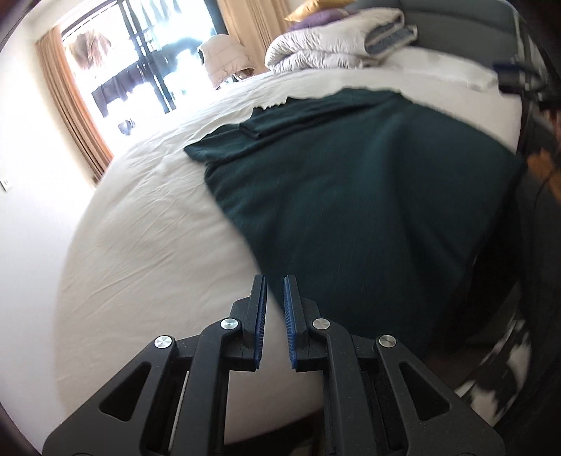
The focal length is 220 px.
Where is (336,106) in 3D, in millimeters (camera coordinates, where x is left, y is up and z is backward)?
(-112, 215, -343)

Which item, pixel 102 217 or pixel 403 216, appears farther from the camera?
pixel 102 217

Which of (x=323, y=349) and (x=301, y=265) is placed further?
(x=301, y=265)

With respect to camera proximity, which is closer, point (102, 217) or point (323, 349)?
point (323, 349)

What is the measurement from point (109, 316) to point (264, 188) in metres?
0.224

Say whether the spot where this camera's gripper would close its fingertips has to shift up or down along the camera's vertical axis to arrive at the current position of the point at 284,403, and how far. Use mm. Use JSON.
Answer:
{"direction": "down", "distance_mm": 72}

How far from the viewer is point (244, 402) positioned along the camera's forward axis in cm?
9.8

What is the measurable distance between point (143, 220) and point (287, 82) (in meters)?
0.831

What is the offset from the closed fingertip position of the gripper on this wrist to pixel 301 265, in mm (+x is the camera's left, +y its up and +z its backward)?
(-19, 4, -27)

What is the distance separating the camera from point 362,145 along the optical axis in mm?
247

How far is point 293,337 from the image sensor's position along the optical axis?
67mm

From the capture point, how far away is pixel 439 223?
144 mm

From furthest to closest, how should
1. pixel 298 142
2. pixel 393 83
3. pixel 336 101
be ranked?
1. pixel 393 83
2. pixel 336 101
3. pixel 298 142

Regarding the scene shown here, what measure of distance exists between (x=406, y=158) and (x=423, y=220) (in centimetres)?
9.5

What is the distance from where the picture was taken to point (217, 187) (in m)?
0.258

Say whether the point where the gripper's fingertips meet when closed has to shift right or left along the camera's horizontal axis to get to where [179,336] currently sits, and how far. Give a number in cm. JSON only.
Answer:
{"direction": "left", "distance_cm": 7.3}

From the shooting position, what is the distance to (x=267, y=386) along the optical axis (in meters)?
0.104

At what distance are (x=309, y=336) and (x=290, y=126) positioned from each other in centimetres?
32.8

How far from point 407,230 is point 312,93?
550 millimetres

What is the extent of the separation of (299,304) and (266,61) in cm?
173.0

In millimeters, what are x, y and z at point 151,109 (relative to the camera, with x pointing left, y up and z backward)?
(1992, 1824, -2682)

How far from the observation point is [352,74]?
0.723 m

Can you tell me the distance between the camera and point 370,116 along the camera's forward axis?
0.304m

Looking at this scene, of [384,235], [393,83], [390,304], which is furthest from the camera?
[393,83]

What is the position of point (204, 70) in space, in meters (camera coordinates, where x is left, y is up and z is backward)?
(0.731, 1.570, -1.705)

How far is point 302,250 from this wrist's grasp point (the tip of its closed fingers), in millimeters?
43

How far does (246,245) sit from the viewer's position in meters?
0.187
